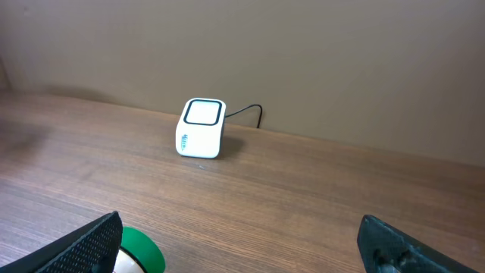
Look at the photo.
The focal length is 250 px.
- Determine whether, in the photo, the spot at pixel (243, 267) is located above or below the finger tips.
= below
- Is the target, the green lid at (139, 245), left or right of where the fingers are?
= left
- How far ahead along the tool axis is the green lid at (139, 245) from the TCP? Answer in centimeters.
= 9.3
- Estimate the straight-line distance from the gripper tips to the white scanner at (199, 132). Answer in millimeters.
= 394
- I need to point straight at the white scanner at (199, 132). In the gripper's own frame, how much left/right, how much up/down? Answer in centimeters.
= left 8.1, down 12.2
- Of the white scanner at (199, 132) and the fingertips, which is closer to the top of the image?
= the white scanner at (199, 132)
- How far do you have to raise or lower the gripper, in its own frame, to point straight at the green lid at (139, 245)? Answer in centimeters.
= down 11.8
